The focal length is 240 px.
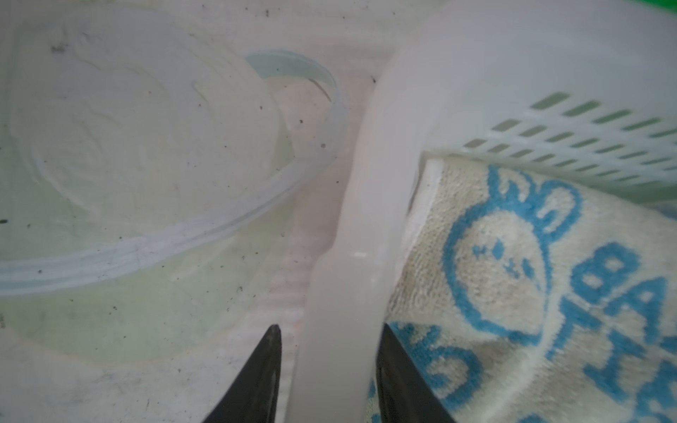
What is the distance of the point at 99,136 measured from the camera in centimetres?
13.4

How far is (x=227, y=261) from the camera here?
147 mm

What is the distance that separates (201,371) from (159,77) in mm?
168

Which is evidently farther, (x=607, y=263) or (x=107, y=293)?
(x=107, y=293)

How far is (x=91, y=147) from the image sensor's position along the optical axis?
13.3 centimetres

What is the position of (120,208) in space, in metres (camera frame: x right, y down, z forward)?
(-0.122, 0.002, 0.137)

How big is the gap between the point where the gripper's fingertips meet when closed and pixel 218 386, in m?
0.108

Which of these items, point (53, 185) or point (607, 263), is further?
point (53, 185)

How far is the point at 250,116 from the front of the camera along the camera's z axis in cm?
14.3

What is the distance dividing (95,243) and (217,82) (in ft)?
0.368

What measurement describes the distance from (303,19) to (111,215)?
0.515ft

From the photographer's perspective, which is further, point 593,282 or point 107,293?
point 107,293

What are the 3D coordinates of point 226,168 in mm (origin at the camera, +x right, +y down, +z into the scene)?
(-62, -20, 143)

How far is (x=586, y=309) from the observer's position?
0.109 m

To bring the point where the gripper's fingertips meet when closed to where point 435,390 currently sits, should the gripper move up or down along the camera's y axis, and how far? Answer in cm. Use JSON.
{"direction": "down", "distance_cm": 3.7}

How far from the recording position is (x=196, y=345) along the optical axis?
14.8 centimetres

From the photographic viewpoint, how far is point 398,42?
152mm

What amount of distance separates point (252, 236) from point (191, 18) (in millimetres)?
122

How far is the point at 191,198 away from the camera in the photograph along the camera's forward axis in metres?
0.142

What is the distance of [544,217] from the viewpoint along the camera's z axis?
10.3 cm

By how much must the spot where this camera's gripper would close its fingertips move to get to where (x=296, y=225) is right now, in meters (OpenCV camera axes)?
(-0.021, -0.038, 0.057)

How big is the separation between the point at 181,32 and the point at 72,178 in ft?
0.323

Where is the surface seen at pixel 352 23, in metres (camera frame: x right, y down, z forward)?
(0.014, -0.105, 0.148)

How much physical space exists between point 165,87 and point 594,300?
0.789 feet

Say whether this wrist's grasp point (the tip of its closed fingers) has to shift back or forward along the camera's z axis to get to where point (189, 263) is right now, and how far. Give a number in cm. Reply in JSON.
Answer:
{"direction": "forward", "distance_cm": 5.0}
